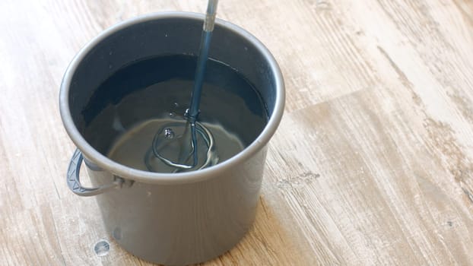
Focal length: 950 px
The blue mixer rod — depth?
about 4.4ft
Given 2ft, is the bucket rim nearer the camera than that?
no
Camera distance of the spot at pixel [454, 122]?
about 5.4ft
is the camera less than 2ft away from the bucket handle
no
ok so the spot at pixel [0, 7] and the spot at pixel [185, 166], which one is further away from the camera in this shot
the spot at pixel [0, 7]
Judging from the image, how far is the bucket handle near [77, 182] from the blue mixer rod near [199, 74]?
about 0.8ft
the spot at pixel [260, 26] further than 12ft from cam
no
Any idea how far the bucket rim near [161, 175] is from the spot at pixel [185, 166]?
about 0.7ft
